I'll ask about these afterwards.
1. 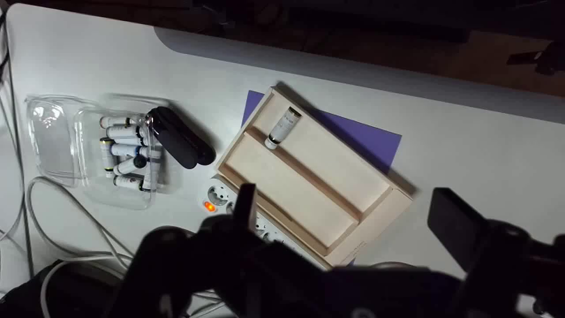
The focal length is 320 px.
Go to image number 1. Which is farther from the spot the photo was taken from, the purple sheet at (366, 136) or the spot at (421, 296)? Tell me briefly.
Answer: The purple sheet at (366, 136).
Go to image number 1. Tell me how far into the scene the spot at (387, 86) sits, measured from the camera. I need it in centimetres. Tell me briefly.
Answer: 48.6 cm, roughly.
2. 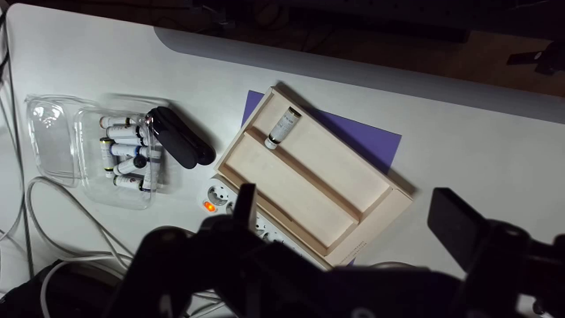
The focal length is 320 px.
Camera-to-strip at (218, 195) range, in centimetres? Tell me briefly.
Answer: Somewhere near 58.8 cm.
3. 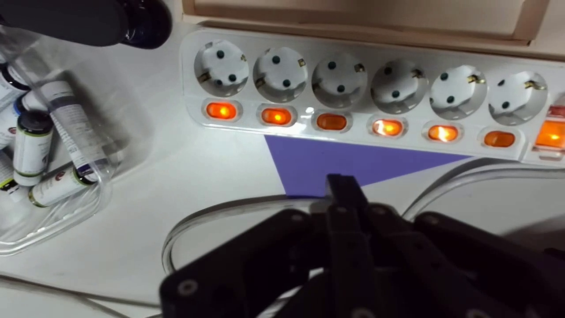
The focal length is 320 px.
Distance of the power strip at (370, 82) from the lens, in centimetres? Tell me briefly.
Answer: The camera is 23.0 cm from the power strip at (370, 82).
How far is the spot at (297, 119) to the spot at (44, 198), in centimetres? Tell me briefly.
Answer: It comes to 24.8 cm.
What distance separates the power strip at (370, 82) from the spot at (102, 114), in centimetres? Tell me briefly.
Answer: roughly 23.2 cm
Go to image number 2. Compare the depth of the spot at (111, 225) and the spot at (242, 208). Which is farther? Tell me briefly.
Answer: That's the spot at (111, 225).
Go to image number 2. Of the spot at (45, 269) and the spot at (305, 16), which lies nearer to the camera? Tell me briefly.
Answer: Pretty sure it's the spot at (45, 269).
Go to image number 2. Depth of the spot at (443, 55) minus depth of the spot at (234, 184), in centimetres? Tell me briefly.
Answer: 62.7 cm more distance.
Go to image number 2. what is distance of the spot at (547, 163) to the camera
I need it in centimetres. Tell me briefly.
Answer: Its depth is about 46.6 cm.
